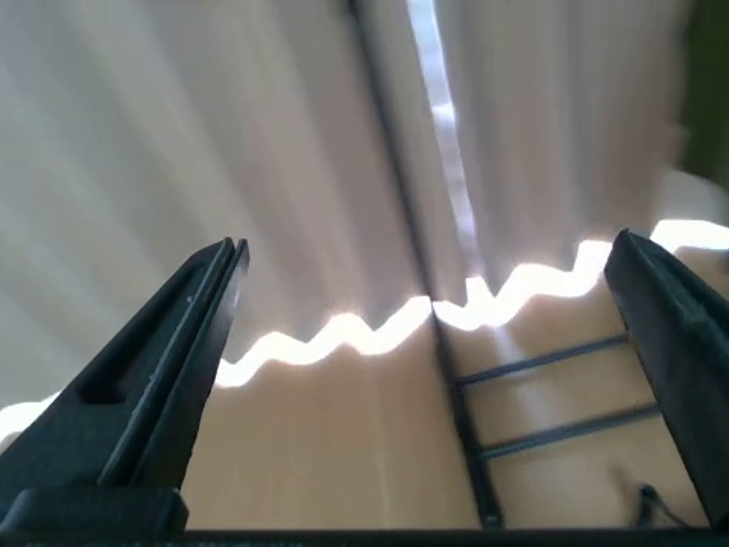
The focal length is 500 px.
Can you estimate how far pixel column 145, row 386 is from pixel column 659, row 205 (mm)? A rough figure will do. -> 990 mm.
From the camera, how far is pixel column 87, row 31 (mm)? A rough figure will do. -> 642 mm.
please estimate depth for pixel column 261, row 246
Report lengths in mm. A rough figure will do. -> 895 mm.
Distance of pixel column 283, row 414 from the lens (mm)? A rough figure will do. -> 1029 mm.
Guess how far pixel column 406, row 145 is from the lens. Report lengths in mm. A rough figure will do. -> 787 mm.
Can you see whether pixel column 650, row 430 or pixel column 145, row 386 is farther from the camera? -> Pixel column 650, row 430.
